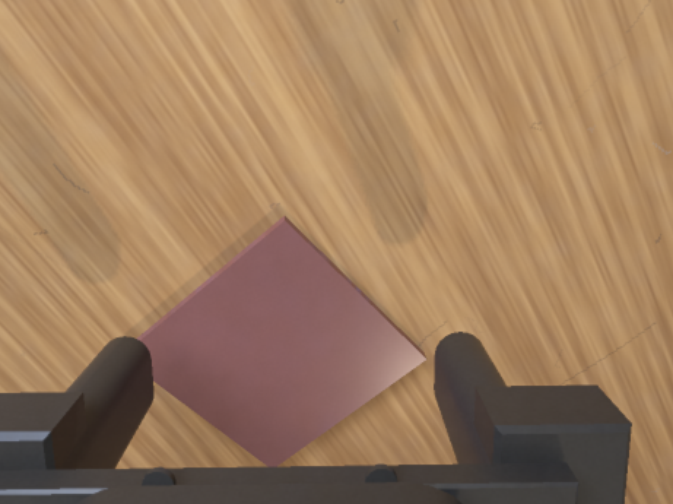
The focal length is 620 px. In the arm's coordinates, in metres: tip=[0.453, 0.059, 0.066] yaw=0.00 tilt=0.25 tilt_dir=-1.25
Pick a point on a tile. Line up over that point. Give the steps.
Tile: pixel (278, 346)
Spot straight below the gripper: (291, 324)
Offset right in the image ≈ -0.004 m
Offset up in the image ≈ -0.008 m
Image right, in the arm's axes = (cos(yaw), sin(yaw)) = (cos(0.00), sin(0.00)) = (1.000, 0.000)
Image up, in the arm's axes = (-sin(yaw), cos(yaw)) = (0.000, 1.000)
Move = offset right · image right + offset up · image up = -0.004 · (1.000, 0.000) + (-0.008) · (0.000, 1.000) = (-0.004, -0.008) m
New position = tip + move = (0.453, 0.059) + (-0.004, -0.008) = (0.449, 0.051) m
Length of the move = √((-0.004)² + (-0.008)²) = 0.009 m
Already lined up (within 0.02 m)? 0.009 < 0.02, so yes
